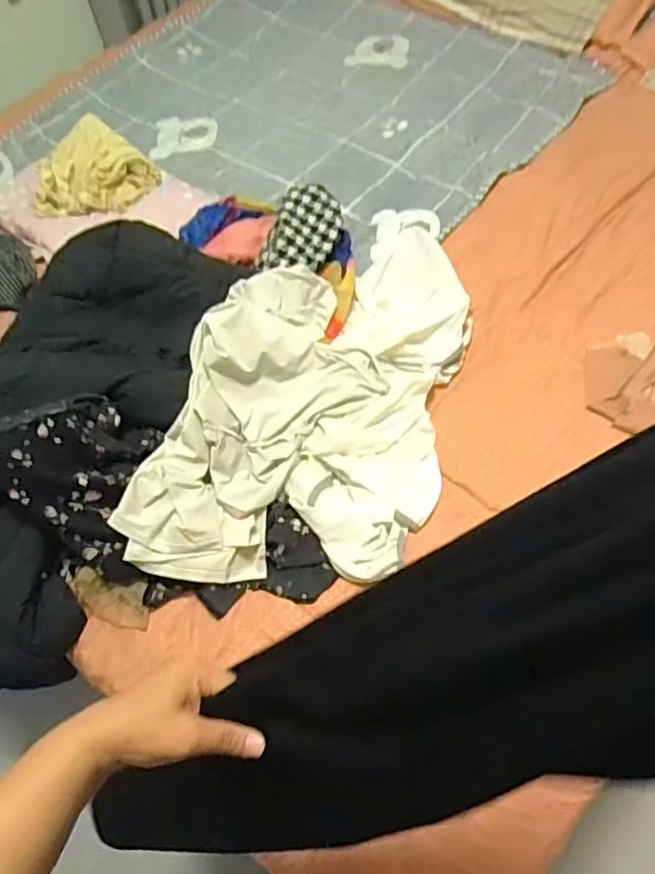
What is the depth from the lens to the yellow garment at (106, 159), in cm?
111.5
